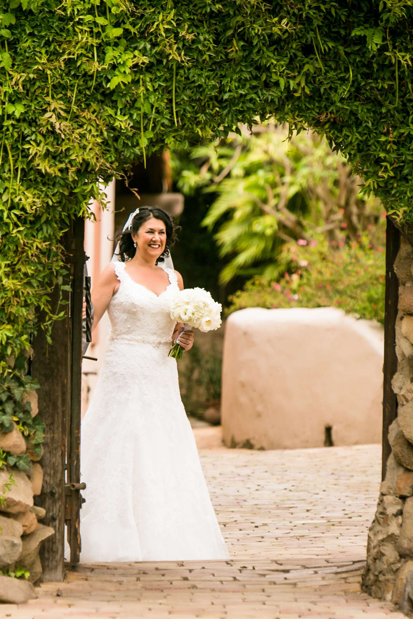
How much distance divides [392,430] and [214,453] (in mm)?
12987

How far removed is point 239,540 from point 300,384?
986cm

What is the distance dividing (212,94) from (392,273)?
67.5 inches

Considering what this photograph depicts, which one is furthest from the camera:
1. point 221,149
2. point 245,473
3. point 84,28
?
point 221,149

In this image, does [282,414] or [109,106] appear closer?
[109,106]

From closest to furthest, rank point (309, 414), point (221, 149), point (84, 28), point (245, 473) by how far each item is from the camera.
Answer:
point (84, 28) → point (245, 473) → point (309, 414) → point (221, 149)

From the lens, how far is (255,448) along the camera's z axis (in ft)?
75.4

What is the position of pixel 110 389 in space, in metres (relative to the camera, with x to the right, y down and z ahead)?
(-0.64, 0.53, 11.78)

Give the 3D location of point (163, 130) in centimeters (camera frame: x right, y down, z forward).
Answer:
(-22, -93, 912)

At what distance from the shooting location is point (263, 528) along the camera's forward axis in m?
13.5

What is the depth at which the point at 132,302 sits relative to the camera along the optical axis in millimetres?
11760

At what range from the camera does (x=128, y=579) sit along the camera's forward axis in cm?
1006

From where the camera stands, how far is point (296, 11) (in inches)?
356

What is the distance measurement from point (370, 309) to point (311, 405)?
56.8 inches

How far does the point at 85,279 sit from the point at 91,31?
1.91m

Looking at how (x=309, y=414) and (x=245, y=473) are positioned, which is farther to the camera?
(x=309, y=414)

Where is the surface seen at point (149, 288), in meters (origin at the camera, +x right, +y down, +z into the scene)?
(-0.39, -0.14, 12.08)

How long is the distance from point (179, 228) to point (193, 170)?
2178 centimetres

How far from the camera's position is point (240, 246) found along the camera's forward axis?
1228 inches

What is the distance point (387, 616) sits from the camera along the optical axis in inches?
331

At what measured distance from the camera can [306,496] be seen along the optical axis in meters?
16.3

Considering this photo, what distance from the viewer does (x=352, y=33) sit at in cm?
898

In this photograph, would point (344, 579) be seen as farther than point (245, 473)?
No
